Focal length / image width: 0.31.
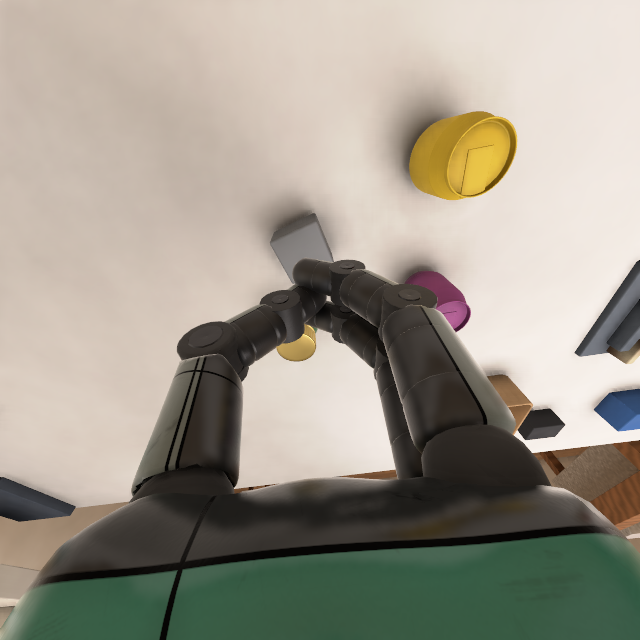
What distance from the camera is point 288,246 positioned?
17.8cm

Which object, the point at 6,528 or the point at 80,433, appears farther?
the point at 6,528

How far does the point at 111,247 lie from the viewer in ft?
0.661

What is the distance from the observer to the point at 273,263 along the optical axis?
0.217 meters

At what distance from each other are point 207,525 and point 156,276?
245mm

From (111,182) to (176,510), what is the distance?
23.5 centimetres

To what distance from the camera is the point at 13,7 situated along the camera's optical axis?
4.92 inches

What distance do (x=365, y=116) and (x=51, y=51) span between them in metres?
0.191

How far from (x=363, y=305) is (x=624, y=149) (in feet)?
0.876

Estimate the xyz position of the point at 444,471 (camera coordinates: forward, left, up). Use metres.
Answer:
(0.039, -0.021, -0.026)

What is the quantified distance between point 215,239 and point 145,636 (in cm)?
21.9

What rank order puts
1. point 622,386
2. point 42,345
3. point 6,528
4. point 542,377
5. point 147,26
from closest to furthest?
point 147,26, point 42,345, point 542,377, point 622,386, point 6,528

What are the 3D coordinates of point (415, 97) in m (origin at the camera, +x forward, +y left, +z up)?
(0.154, -0.064, 0.149)

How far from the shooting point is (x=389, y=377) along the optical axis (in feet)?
0.266

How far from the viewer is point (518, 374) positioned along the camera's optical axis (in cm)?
33.2

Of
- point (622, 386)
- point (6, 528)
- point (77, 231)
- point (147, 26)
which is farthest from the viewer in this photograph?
point (6, 528)

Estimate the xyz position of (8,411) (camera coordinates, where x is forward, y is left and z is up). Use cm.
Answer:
(32.7, 44.3, -13.0)

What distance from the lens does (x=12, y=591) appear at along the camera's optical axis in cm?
43.9

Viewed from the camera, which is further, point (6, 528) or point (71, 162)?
point (6, 528)

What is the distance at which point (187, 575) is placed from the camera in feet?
0.082

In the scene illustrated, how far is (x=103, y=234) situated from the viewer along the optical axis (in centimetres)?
19.5

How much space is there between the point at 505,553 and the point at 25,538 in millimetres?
2211

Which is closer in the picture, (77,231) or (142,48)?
(142,48)
